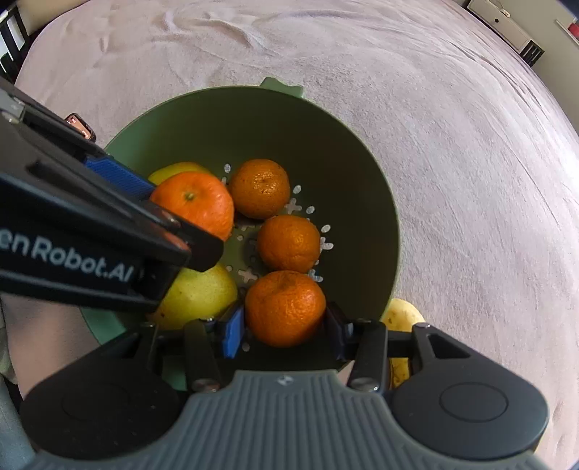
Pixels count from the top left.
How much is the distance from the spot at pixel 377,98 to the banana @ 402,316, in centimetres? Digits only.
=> 26.6
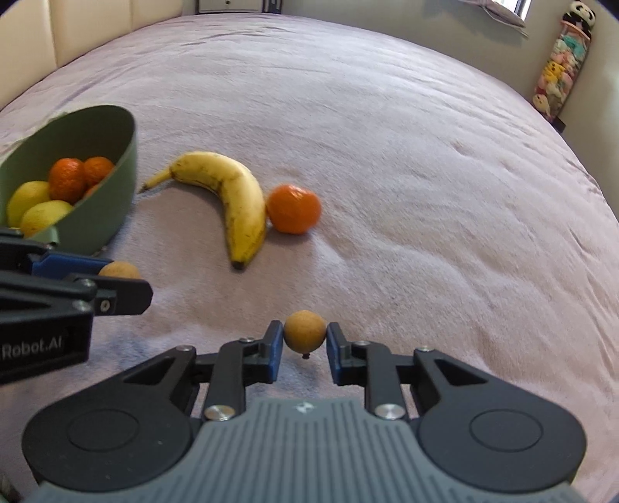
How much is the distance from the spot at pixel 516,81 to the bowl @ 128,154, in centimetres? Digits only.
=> 254.5
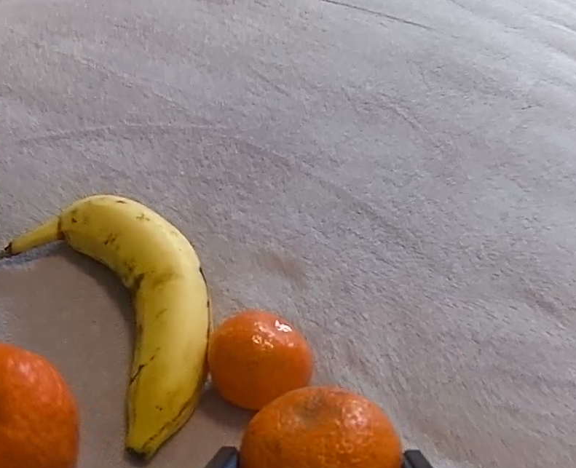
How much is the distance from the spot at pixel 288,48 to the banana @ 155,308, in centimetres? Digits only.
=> 31.5
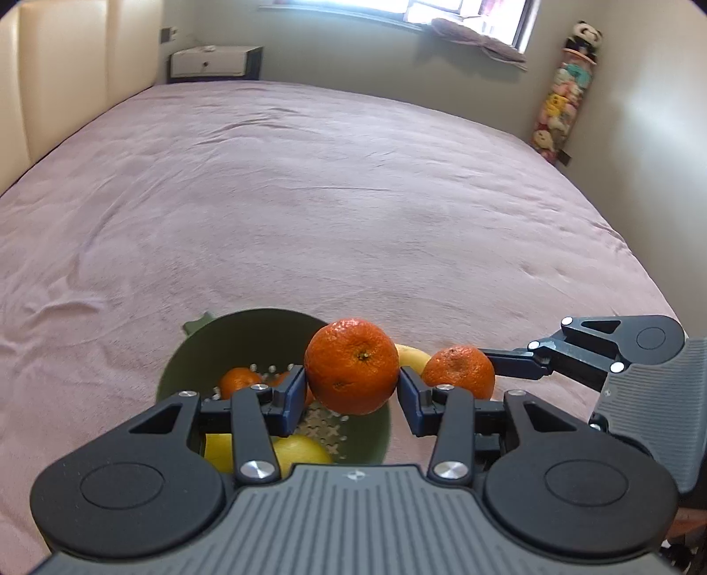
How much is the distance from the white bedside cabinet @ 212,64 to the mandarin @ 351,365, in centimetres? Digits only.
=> 195.9
